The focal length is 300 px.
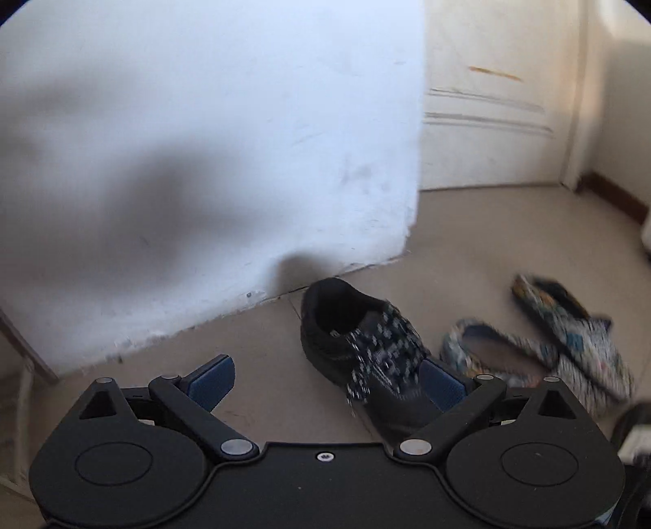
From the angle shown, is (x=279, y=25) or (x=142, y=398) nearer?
(x=142, y=398)

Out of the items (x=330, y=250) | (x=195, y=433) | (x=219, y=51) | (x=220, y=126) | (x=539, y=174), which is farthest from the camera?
(x=539, y=174)

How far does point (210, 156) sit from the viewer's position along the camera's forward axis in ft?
0.914

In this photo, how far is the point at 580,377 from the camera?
10.57 inches

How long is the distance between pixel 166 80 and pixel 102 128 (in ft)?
0.253

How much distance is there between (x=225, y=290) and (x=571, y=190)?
3.508 feet

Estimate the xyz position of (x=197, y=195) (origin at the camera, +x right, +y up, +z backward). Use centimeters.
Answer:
(-14.3, 9.9, -29.9)

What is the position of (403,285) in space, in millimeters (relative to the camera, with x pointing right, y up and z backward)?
(112, 1, -456)

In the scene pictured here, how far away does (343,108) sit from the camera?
304mm

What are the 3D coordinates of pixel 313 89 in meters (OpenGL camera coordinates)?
(-0.017, 0.210, -0.276)

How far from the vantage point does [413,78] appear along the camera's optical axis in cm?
30.6

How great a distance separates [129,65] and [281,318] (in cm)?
36.1

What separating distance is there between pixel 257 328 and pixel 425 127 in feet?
1.768

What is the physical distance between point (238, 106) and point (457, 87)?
525mm

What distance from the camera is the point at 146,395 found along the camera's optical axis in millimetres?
79

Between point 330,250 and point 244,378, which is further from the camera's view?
point 330,250

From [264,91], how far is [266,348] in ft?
0.987

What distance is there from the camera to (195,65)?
0.686 feet

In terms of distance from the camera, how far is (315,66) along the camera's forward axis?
259 millimetres

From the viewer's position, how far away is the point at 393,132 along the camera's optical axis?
351 mm

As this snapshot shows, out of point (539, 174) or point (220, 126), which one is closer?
point (220, 126)

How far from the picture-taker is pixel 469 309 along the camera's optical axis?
416 mm

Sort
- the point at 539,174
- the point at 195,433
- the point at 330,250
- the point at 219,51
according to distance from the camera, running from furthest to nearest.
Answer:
the point at 539,174 → the point at 330,250 → the point at 219,51 → the point at 195,433
